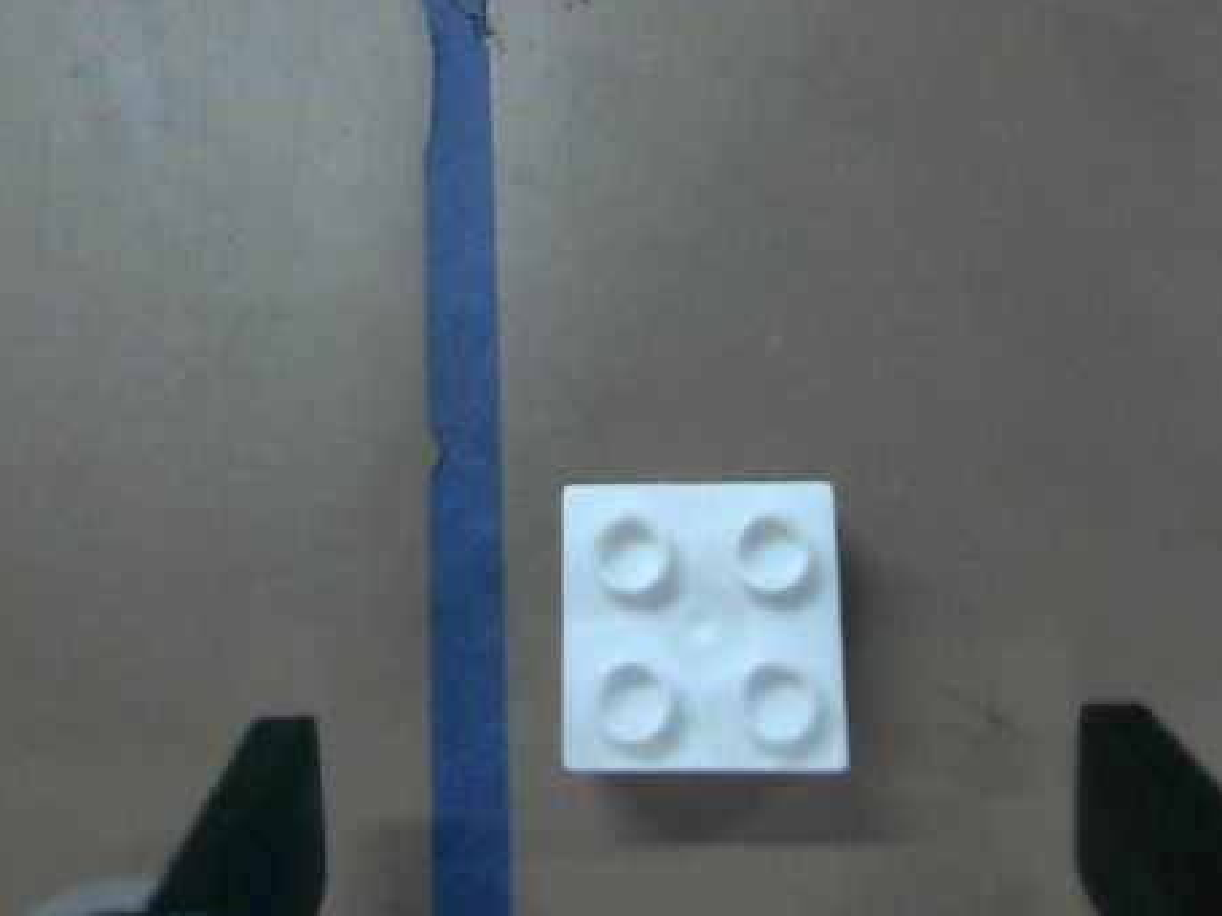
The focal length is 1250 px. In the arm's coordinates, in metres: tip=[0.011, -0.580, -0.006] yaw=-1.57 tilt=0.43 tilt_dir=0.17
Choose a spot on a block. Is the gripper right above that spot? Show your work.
Block: pixel (705, 640)
Going straight down, the gripper lands at: (690, 742)
Offset right in the picture ≈ 0.002 m
Offset up in the picture ≈ 0.012 m
Picture right, in the arm's axes = (cos(yaw), sin(yaw)) = (cos(-1.57), sin(-1.57)) = (0.001, -1.000)
Picture up, in the arm's axes = (-sin(yaw), cos(yaw)) = (1.000, 0.001)
Move = offset right × picture right + offset up × picture up = 0.002 × (0.001, -1.000) + 0.012 × (1.000, 0.001) = (0.012, -0.002) m
Goal = tip + move = (0.011, -0.580) + (0.012, -0.002) = (0.023, -0.582) m
Distance to move = √(0.012² + (-0.002)²) = 0.012 m
Lined up (within 0.02 m)? 0.012 < 0.02, so yes
